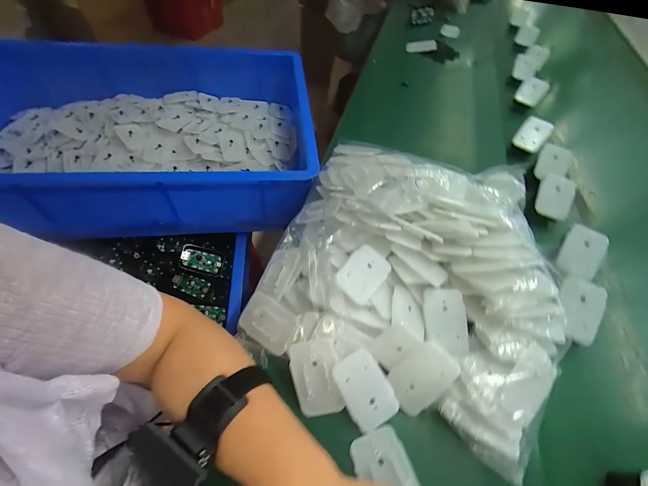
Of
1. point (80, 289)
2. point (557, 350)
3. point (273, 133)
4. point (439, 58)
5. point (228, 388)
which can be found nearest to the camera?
point (80, 289)

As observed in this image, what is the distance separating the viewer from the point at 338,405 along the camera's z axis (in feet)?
0.921

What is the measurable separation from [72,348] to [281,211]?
0.330 meters

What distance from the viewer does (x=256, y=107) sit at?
0.616 meters

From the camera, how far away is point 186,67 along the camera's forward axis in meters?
0.603

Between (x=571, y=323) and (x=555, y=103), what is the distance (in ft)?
3.436

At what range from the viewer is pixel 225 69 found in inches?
24.85

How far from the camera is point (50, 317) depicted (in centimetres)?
19.0

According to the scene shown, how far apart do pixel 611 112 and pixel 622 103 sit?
0.125ft

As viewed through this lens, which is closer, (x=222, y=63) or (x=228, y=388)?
(x=228, y=388)

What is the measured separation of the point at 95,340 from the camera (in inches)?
8.40

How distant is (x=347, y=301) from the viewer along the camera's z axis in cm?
30.0

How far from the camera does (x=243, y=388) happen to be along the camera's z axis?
0.244 m

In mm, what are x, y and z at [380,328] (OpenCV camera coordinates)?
(56, 85, 298)

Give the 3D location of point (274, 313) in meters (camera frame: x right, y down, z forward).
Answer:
(-0.052, 0.075, 0.314)

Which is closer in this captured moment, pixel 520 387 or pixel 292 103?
pixel 520 387

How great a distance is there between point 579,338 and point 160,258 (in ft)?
1.939

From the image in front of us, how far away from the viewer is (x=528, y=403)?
26.3 centimetres

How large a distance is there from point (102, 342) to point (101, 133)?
0.486 metres

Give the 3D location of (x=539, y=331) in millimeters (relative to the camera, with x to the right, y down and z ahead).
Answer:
(202, 83, 279)

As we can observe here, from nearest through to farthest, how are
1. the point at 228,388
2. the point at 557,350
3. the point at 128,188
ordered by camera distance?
the point at 228,388 → the point at 557,350 → the point at 128,188

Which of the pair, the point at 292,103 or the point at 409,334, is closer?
the point at 409,334

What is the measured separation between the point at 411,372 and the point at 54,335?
278mm
